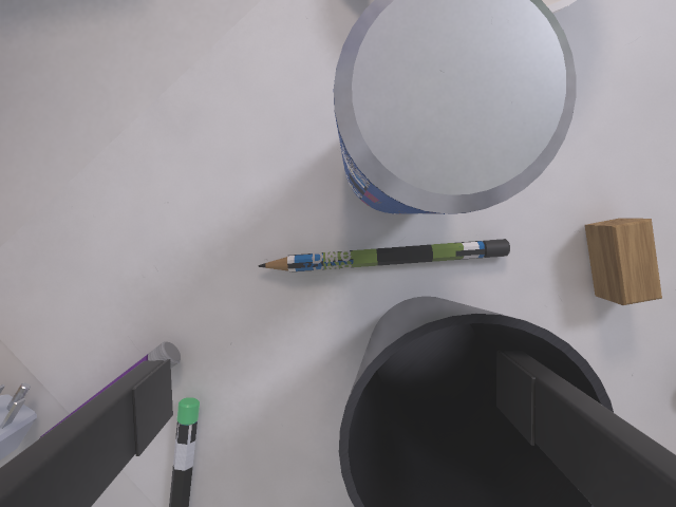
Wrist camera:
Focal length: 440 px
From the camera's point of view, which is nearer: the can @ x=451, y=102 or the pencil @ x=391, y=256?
the can
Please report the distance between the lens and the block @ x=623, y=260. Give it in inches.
8 in
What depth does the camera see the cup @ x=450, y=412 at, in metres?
0.22 m
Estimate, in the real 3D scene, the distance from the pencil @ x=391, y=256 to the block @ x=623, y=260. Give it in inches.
4 in
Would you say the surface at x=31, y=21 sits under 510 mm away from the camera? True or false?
true
